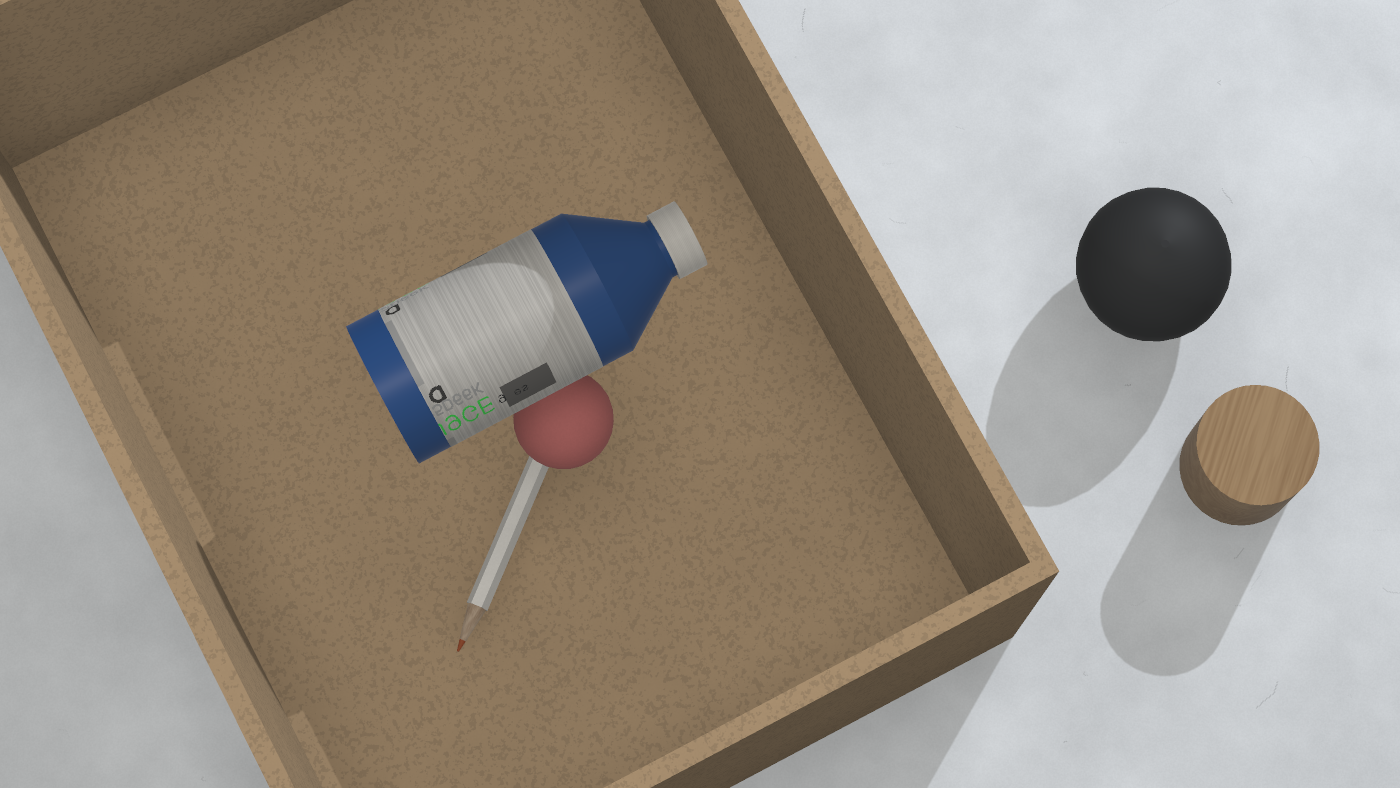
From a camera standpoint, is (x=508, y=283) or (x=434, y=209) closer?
(x=508, y=283)

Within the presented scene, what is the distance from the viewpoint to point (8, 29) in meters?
1.246

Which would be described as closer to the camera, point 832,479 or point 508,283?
point 508,283

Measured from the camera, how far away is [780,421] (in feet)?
4.451

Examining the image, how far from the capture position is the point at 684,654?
1333 millimetres

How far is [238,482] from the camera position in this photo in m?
1.349

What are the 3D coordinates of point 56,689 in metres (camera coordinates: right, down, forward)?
(-0.276, 0.127, 1.331)

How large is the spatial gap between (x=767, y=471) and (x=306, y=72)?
0.275 metres

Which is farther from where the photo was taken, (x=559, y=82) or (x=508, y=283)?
(x=559, y=82)

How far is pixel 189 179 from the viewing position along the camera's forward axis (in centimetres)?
138.0

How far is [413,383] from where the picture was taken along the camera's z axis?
1.259m

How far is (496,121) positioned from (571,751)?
284mm

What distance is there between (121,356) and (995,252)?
1.274ft

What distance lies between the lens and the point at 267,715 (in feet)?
3.968

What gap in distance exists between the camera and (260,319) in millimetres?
1366

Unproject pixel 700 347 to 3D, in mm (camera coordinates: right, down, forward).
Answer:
(0, -20, 1364)

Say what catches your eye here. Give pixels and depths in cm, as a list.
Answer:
- bottle (520,322): 126.2 cm
- pencil (502,546): 133.4 cm

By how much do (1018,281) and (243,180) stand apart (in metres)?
0.347
